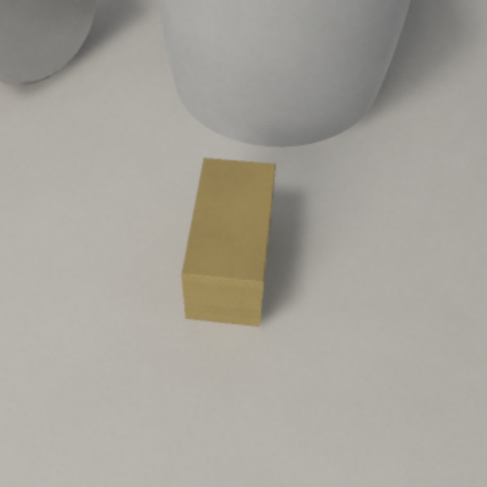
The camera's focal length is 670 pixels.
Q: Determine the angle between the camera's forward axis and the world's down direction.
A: 37 deg
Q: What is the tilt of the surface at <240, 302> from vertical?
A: 0 deg
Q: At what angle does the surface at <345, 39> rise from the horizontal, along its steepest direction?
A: 88 deg
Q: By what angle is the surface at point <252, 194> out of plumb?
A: 90 deg
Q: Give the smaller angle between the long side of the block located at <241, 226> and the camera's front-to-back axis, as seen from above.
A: 4 deg
